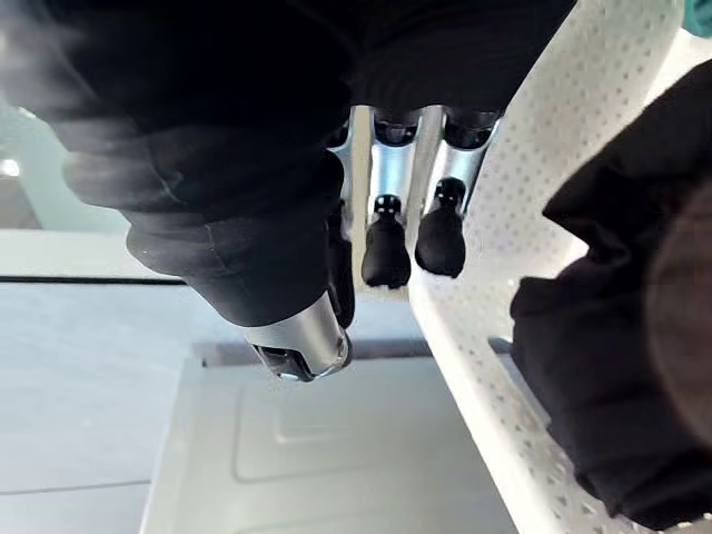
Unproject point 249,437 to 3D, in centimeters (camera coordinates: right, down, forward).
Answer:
(-11.8, 19.7, 40.9)

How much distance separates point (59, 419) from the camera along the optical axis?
0.583m

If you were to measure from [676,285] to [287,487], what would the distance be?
0.390 metres

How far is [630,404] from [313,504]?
13.31 inches

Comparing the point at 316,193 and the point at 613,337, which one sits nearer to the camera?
the point at 316,193

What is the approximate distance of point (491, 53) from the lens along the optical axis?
7.0cm

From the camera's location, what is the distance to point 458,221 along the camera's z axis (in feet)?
0.418

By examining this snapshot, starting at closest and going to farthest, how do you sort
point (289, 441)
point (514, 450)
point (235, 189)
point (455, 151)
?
1. point (235, 189)
2. point (455, 151)
3. point (514, 450)
4. point (289, 441)

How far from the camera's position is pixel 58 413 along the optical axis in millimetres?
569

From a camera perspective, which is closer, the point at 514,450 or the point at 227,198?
the point at 227,198

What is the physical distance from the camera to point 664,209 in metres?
0.120

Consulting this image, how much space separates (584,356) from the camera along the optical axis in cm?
14.7

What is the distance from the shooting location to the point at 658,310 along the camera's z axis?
126mm

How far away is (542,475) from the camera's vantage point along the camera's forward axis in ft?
0.511

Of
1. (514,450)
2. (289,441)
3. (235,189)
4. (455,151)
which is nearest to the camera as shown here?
(235,189)

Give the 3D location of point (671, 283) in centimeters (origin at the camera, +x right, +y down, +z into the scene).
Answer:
(12.0, 0.2, 12.1)

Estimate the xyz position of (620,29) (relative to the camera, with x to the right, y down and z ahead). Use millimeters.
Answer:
(146, -132, 173)

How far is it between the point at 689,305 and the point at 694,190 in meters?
0.040

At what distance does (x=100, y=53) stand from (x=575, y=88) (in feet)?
0.772

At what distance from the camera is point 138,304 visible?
0.452 m

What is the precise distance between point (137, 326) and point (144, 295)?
0.198 feet

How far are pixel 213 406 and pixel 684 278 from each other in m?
0.464

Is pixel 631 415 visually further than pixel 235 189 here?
Yes
